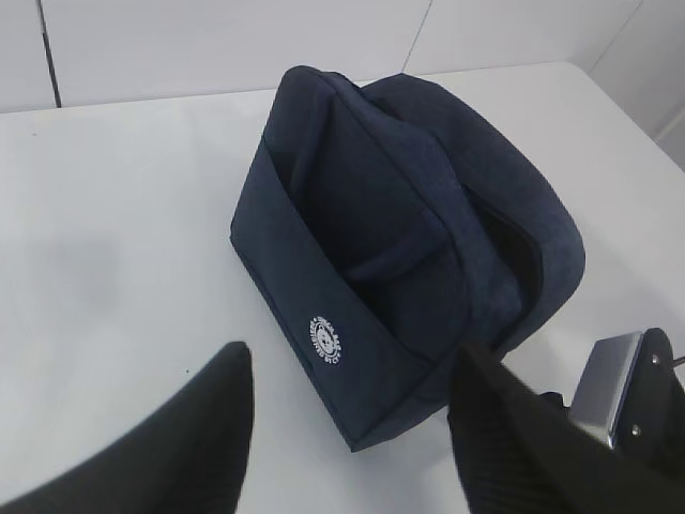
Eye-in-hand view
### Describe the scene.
A dark navy fabric item with a round white logo sits on a white tabletop. Dark, blurry gripper fingers reach in from the bottom of the view. Part of a black device is visible at the lower right.

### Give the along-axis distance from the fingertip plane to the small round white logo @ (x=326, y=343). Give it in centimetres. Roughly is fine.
roughly 21 cm

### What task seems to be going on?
A gripper seems to be approaching a dark fabric item on a table, perhaps to handle or fold it.

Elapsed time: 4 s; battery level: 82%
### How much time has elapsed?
4 seconds have elapsed.

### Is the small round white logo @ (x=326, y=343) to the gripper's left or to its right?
left

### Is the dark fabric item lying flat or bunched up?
Bunched up, with raised folds

